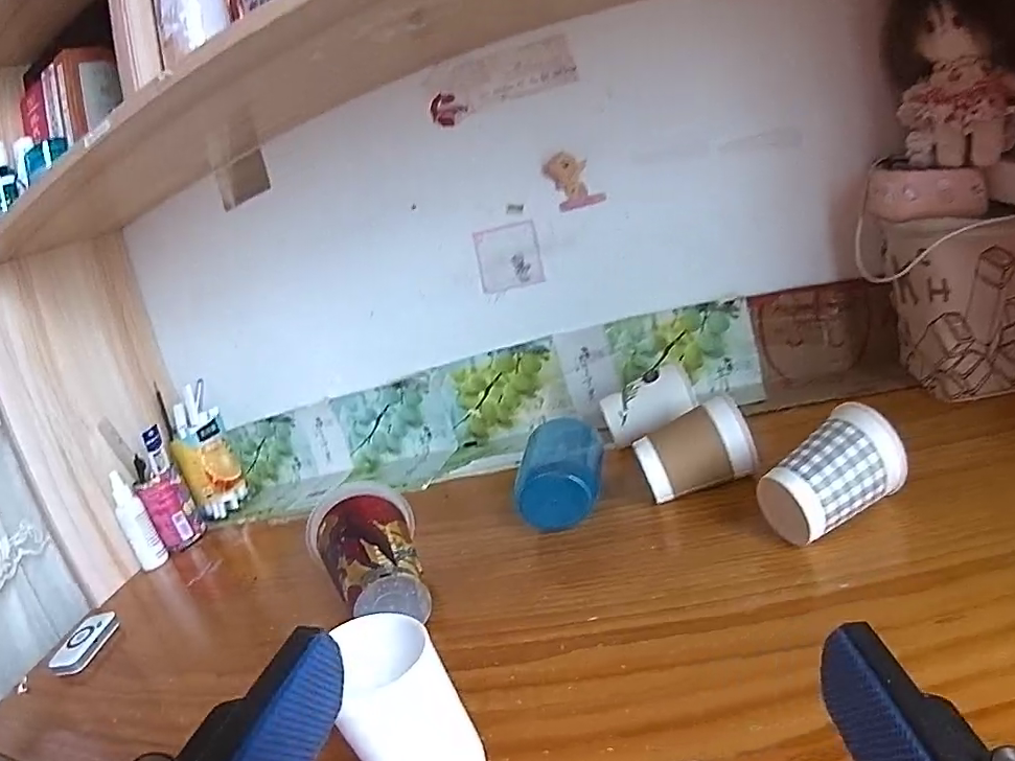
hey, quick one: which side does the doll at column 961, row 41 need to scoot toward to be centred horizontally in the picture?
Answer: left
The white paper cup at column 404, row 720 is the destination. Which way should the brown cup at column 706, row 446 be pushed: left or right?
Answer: left
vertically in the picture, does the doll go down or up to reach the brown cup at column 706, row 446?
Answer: down
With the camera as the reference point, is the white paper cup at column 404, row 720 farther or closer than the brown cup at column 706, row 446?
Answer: closer
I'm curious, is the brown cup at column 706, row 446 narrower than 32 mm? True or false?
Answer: false
